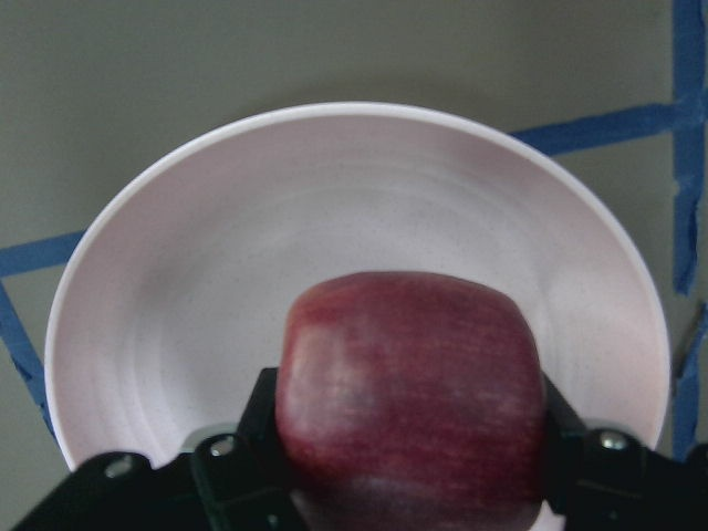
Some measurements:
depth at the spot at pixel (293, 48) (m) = 0.152
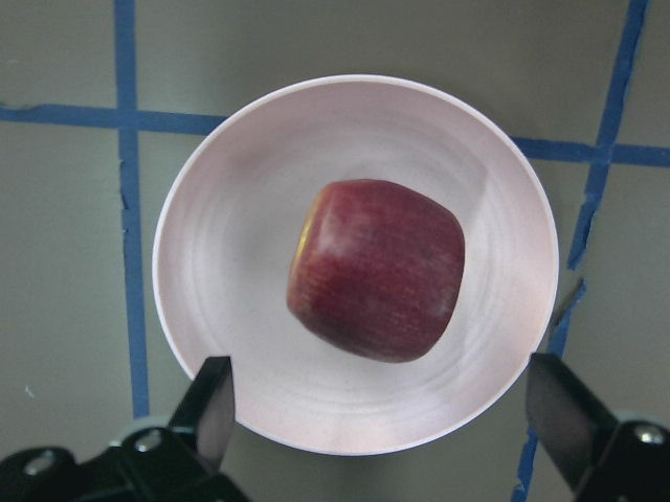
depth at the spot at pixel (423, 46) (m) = 0.231
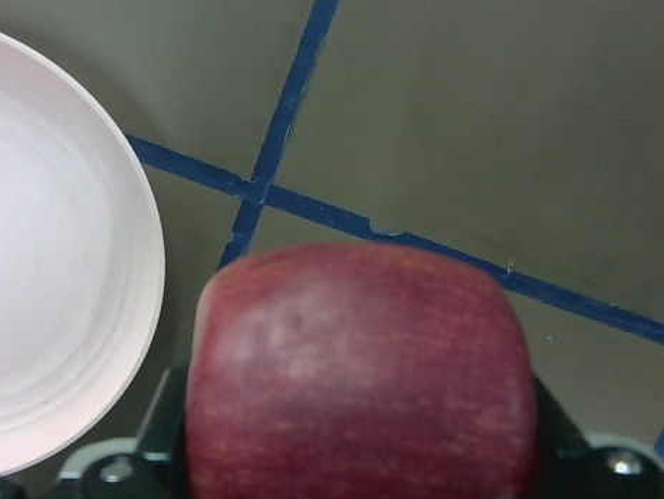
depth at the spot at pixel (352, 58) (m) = 0.297
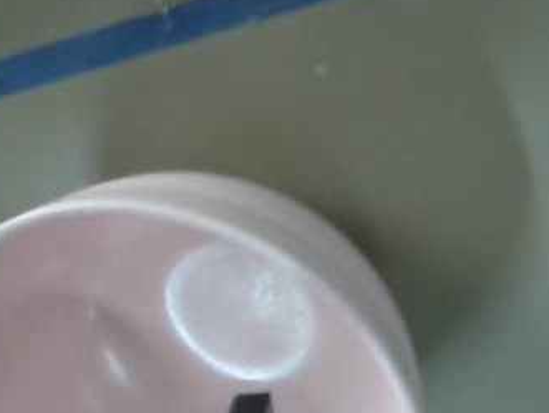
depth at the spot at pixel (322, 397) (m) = 0.222
